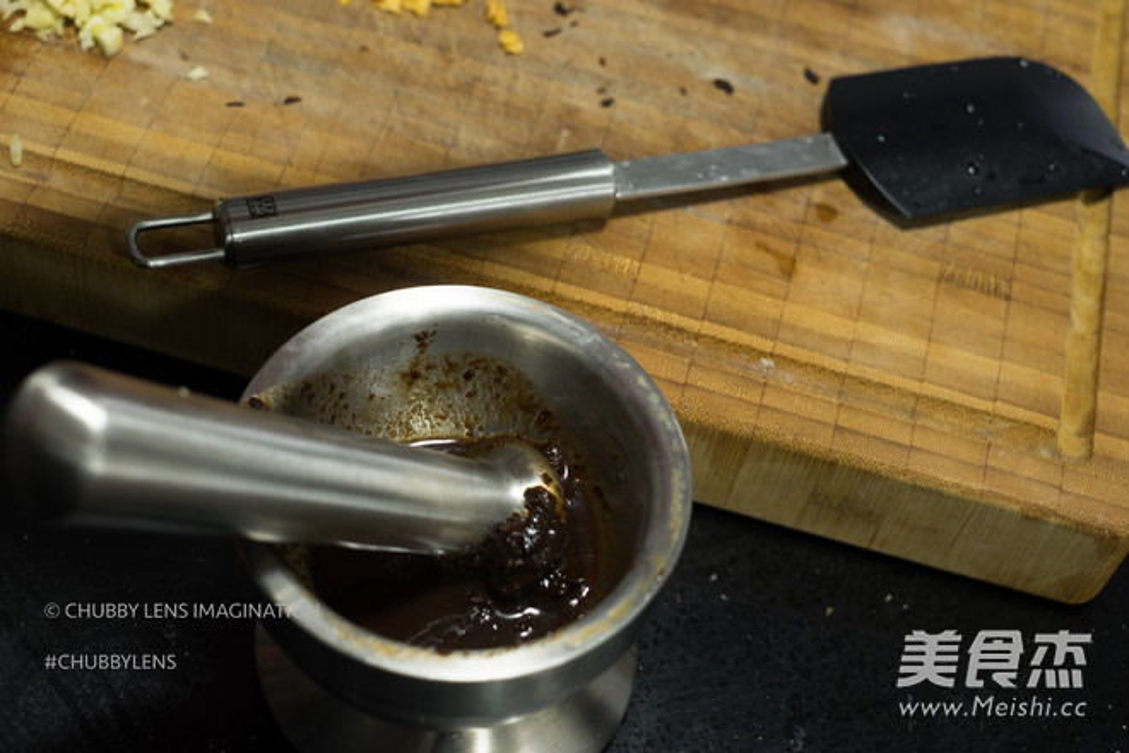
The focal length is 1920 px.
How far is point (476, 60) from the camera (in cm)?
65.1
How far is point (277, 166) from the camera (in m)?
0.613
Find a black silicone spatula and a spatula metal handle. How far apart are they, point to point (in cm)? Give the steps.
Black silicone spatula: at (866, 134), depth ≈ 63.7 cm
Spatula metal handle: at (396, 211), depth ≈ 57.9 cm
Gap in the image plane ≈ 15.4 cm
Depth gap = 63.7 − 57.9 = 5.8 cm
Distance = √(gap in the image plane² + depth gap²) = √(15.4² + 5.8²) = 16.5 cm
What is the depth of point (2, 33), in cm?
62.9
